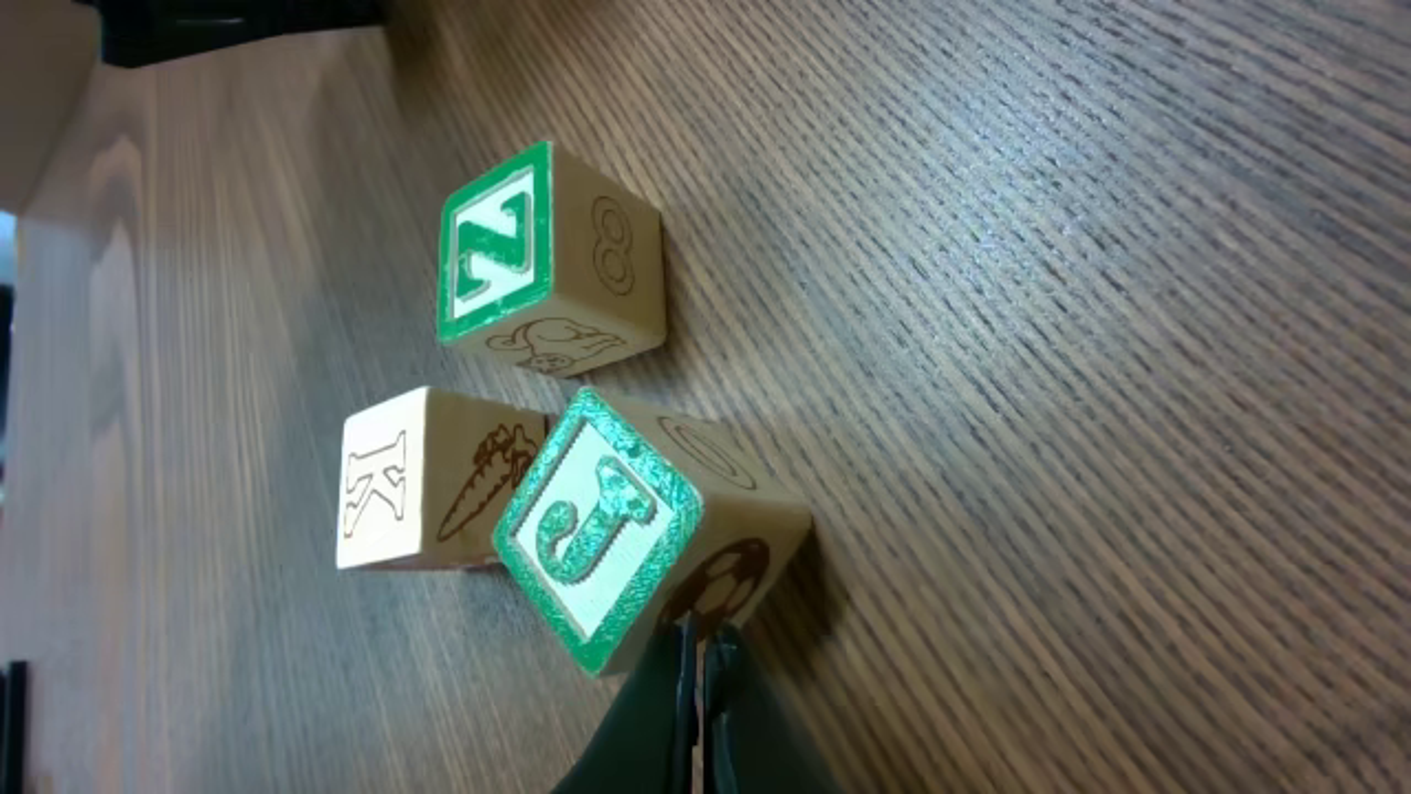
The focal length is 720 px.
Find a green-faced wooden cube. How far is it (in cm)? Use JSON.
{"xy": [552, 296], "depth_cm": 11.3}
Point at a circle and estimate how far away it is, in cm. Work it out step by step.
Location: (693, 442)
Edges: (660, 417), (755, 488)
Size in pixels = sqrt((755 - 660)^2 + (488 - 417)^2) = 119 px
True size: about 1.8 cm
Depth = focal length * true size / size in pixels = 720 * 1.8 / 119 = 10.9 cm
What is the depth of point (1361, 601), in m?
0.074
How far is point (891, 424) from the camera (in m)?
0.108
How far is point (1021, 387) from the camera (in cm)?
9.8
